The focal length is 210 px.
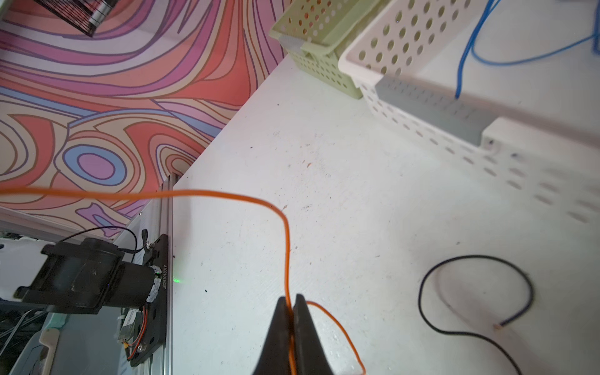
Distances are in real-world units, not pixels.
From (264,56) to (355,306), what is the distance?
1.784ft

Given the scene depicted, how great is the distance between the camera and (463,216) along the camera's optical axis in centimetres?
16.2

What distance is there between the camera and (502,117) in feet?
0.332

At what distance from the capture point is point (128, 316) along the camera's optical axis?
14.15 inches

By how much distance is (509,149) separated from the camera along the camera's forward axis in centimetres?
10.0

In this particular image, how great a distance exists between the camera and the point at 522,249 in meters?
0.136

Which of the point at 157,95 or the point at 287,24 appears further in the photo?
the point at 157,95

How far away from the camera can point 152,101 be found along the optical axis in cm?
49.1

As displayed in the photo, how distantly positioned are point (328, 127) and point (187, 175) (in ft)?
1.250

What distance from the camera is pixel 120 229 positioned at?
0.624 metres

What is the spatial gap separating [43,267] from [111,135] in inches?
13.12

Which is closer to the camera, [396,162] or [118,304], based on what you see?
[396,162]

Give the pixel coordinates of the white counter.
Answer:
(324, 194)

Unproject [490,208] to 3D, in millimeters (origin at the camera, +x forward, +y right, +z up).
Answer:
(154, 149, -15)

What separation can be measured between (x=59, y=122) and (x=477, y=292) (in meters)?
0.709

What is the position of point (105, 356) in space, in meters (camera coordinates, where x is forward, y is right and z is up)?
(0.371, -0.323, -0.283)

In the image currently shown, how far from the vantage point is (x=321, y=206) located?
24.3cm

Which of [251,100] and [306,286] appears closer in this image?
[306,286]
